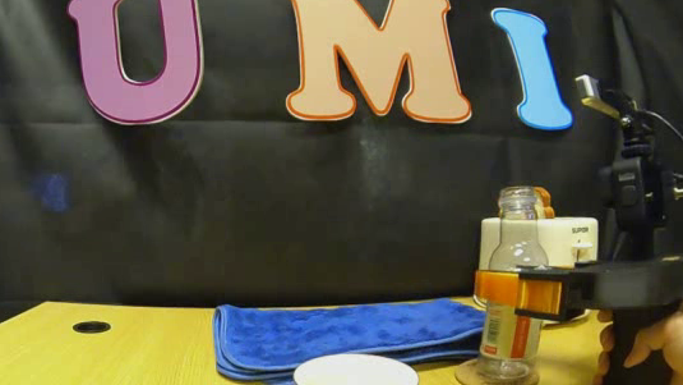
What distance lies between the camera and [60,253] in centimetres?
54.1

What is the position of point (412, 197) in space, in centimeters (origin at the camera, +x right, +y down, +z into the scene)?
(12.4, 0.8, 69.7)

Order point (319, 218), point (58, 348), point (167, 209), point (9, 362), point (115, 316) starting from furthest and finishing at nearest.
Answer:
1. point (319, 218)
2. point (167, 209)
3. point (115, 316)
4. point (58, 348)
5. point (9, 362)

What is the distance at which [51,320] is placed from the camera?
451mm

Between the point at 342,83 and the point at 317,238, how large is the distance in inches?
11.41

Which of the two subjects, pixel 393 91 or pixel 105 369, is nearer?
pixel 105 369

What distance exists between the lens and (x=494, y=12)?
30.92 inches

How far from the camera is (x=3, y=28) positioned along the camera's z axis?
19.56 inches

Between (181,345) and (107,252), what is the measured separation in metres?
0.257

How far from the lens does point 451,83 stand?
28.56 inches

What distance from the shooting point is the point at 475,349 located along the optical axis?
15.76 inches

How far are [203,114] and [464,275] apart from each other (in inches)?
21.94

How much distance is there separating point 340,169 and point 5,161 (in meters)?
0.567

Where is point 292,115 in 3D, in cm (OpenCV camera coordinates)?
(-7.3, -13.9, 64.4)

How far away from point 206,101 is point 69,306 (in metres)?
0.452

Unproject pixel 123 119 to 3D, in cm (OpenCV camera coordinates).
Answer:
(-33.9, -14.0, 57.4)

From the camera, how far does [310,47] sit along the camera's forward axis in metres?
0.649

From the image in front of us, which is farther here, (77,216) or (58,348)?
(77,216)

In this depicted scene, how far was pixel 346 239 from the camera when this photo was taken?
2.198 ft

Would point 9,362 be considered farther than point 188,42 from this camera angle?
No

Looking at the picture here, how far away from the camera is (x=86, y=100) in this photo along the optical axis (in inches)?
22.38

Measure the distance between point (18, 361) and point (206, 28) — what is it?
2.054 feet

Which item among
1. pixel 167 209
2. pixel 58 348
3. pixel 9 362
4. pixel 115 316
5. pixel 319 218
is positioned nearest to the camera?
pixel 9 362
